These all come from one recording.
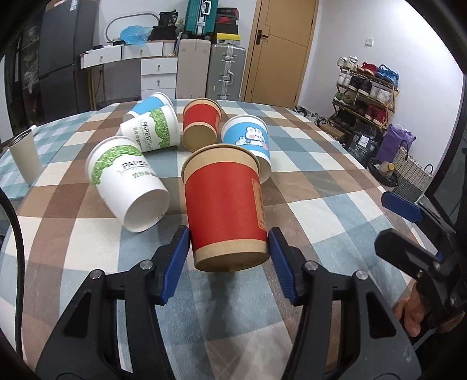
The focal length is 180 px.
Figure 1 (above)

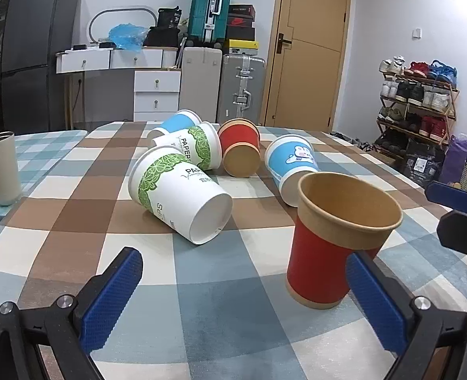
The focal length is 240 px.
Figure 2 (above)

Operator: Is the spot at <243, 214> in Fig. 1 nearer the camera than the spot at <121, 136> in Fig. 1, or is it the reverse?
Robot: Looking at the spot at <243, 214> in Fig. 1 and the spot at <121, 136> in Fig. 1, the camera sits closer to the spot at <243, 214> in Fig. 1.
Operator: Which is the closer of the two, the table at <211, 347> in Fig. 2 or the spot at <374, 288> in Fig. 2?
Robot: Of the table at <211, 347> in Fig. 2 and the spot at <374, 288> in Fig. 2, the lower depth value goes to the spot at <374, 288> in Fig. 2.
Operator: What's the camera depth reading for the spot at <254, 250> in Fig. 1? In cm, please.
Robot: The picture puts the spot at <254, 250> in Fig. 1 at a depth of 10.5 centimeters.
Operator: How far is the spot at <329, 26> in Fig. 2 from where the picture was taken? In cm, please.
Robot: The spot at <329, 26> in Fig. 2 sits 244.8 centimeters from the camera.
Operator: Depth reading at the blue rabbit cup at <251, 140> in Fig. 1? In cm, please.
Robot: From the look of it, the blue rabbit cup at <251, 140> in Fig. 1 is 23.0 centimeters from the camera.
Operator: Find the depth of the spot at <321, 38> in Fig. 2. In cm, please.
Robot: The picture puts the spot at <321, 38> in Fig. 2 at a depth of 250.4 centimeters.
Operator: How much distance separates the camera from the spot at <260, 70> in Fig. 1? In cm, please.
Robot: In camera coordinates, the spot at <260, 70> in Fig. 1 has a depth of 225.6 centimeters.
